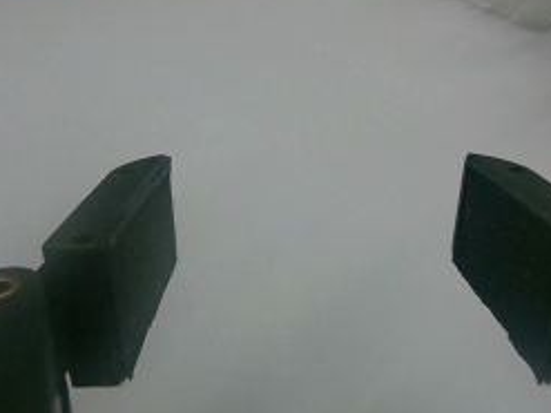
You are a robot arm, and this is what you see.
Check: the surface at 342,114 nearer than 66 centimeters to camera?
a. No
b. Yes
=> b
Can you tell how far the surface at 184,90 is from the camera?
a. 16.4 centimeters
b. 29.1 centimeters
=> b
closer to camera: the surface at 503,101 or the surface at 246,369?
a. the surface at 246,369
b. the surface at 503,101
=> a
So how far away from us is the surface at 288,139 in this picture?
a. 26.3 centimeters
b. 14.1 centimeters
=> a
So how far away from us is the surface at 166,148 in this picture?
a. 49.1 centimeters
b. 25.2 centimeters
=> b
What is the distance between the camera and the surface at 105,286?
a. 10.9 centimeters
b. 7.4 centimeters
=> b
